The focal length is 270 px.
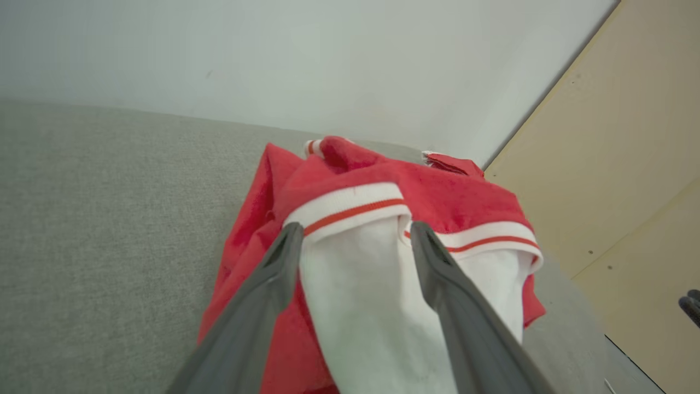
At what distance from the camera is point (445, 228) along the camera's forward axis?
0.147 meters

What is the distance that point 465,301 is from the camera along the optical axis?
0.220 feet

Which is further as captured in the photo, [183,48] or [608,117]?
[608,117]

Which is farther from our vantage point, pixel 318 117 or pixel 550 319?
pixel 318 117

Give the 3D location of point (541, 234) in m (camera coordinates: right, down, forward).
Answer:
(0.846, 0.199, 1.158)

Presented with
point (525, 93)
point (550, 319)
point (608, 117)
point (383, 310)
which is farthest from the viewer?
point (525, 93)

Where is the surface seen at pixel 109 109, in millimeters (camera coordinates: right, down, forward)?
(-232, -77, 252)

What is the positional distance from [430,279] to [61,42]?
0.490m

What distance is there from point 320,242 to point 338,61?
529 mm

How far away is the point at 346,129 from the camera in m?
0.704

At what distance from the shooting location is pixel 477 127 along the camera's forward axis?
1.126 meters

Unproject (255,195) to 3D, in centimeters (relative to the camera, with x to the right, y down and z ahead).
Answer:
(-5.0, 0.4, 14.6)

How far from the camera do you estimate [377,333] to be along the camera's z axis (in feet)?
0.356

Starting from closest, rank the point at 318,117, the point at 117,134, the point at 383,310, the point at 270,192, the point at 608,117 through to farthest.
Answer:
the point at 383,310 < the point at 270,192 < the point at 117,134 < the point at 318,117 < the point at 608,117

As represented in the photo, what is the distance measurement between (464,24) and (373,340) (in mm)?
815

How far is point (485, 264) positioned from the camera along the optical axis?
0.133 meters

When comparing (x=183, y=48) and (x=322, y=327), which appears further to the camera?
(x=183, y=48)

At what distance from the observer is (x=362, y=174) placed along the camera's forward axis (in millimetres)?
120

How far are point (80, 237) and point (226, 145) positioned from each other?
0.153 meters

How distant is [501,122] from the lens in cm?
123.7

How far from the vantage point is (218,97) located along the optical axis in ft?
1.532

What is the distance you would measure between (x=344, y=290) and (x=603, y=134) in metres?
1.305

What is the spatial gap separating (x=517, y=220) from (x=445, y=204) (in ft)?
0.125
